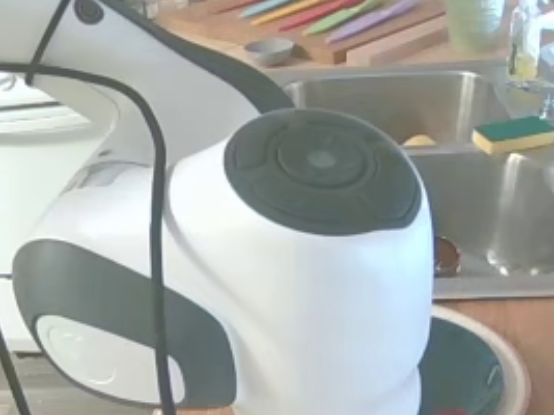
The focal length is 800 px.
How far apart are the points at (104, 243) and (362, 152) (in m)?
0.104
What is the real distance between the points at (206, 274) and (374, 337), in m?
0.065
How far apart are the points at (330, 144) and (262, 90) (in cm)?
11.4
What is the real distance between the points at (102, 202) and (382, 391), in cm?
13.4
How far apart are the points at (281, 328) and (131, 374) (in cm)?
7.0
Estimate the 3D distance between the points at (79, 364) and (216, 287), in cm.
8.0
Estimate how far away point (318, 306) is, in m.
0.280
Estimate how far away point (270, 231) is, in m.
0.271
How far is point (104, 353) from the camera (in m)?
0.325
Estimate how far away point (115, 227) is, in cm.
31.0
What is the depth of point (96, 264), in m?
0.308
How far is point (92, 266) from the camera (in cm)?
30.9
